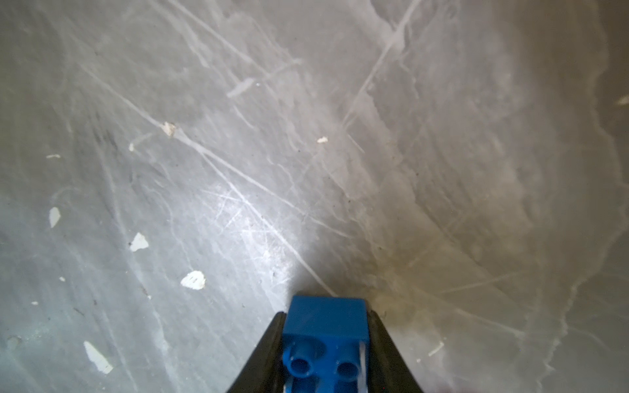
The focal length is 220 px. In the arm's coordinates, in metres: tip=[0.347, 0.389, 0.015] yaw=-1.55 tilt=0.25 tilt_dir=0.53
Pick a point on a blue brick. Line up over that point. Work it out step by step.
Blue brick: pixel (326, 326)
Spot straight below the gripper: (322, 323)
Error right in the image ~ 0.003 m
Error up in the image ~ 0.010 m
Image right, in the arm's axes = (cos(yaw), sin(yaw)) = (cos(-1.55), sin(-1.55)) = (0.021, -1.000)
Image up, in the arm's axes = (-sin(yaw), cos(yaw)) = (1.000, 0.021)
Move = error right * image right + error up * image up = 0.003 * (0.021, -1.000) + 0.010 * (1.000, 0.021) = (0.010, -0.003) m
Goal = tip + move = (0.347, 0.389) + (0.010, -0.003) = (0.357, 0.386) m
Length of the move = sqrt(0.010**2 + (-0.003)**2) = 0.010 m
Lined up to begin with (within 0.02 m)? 0.010 < 0.02, so yes
